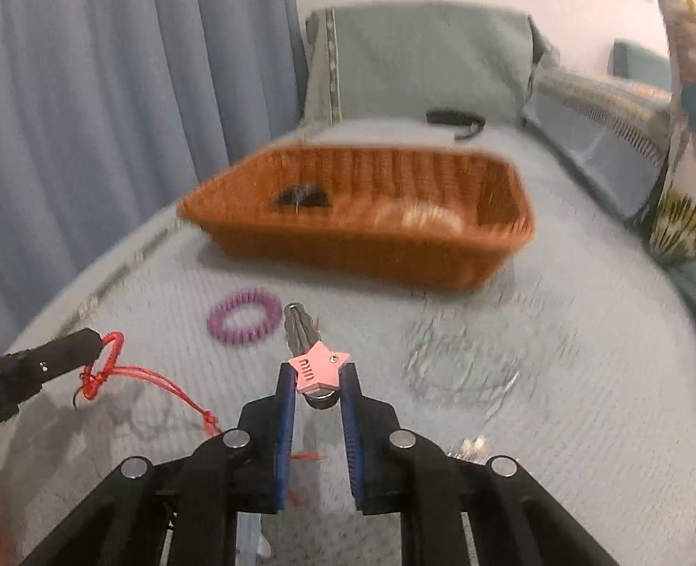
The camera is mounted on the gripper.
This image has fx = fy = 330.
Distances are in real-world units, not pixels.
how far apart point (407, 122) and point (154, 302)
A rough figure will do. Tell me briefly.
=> Estimated: 89 centimeters.
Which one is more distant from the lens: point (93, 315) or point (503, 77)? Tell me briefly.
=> Probably point (503, 77).
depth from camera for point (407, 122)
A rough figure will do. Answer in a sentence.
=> The depth is 91 centimeters.
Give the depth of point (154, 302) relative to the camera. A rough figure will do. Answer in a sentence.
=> That's 27 centimeters.
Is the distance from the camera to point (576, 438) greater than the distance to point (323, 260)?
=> no
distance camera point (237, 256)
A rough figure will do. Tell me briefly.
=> Maybe 30 centimeters.
